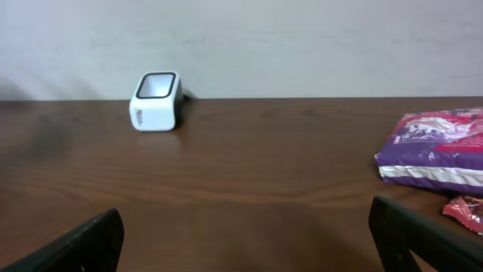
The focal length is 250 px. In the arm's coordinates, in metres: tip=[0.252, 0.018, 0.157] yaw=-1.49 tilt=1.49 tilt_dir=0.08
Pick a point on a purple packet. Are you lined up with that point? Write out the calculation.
Purple packet: pixel (437, 149)
Where the gripper would land if lowered vertically: below the image
Offset right in the image ~ 0.225 m
Offset up in the image ~ 0.173 m
Image right, in the arm's axes = (cos(yaw), sin(yaw)) = (cos(-1.49), sin(-1.49)) = (0.081, -0.997)
Image up, in the arm's axes = (-sin(yaw), cos(yaw)) = (0.997, 0.081)
Move = offset right * image right + offset up * image up = 0.225 * (0.081, -0.997) + 0.173 * (0.997, 0.081) = (0.191, -0.210) m
Goal = tip + move = (0.252, 0.018) + (0.191, -0.210) = (0.443, -0.192) m
Distance to move = sqrt(0.191**2 + (-0.210)**2) = 0.284 m
Lined up (within 0.02 m)? 0.284 >= 0.02, so no
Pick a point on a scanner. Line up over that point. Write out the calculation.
Scanner: pixel (157, 101)
Where the gripper would land if lowered vertically: below the image
Offset right in the image ~ -0.163 m
Offset up in the image ~ 0.370 m
Image right, in the arm's axes = (cos(yaw), sin(yaw)) = (cos(-1.49), sin(-1.49)) = (0.081, -0.997)
Image up, in the arm's axes = (-sin(yaw), cos(yaw)) = (0.997, 0.081)
Move = offset right * image right + offset up * image up = -0.163 * (0.081, -0.997) + 0.370 * (0.997, 0.081) = (0.356, 0.192) m
Goal = tip + move = (0.252, 0.018) + (0.356, 0.192) = (0.608, 0.210) m
Distance to move = sqrt(0.356**2 + 0.192**2) = 0.404 m
Lined up before the move (within 0.02 m)? 0.404 >= 0.02, so no
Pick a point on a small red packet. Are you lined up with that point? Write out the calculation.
Small red packet: pixel (464, 211)
Where the gripper would land if lowered vertically: below the image
Offset right in the image ~ 0.248 m
Offset up in the image ~ 0.133 m
Image right, in the arm's axes = (cos(yaw), sin(yaw)) = (cos(-1.49), sin(-1.49)) = (0.081, -0.997)
Image up, in the arm's axes = (-sin(yaw), cos(yaw)) = (0.997, 0.081)
Move = offset right * image right + offset up * image up = 0.248 * (0.081, -0.997) + 0.133 * (0.997, 0.081) = (0.153, -0.236) m
Goal = tip + move = (0.252, 0.018) + (0.153, -0.236) = (0.405, -0.218) m
Distance to move = sqrt(0.153**2 + (-0.236)**2) = 0.281 m
Lined up (within 0.02 m)? 0.281 >= 0.02, so no
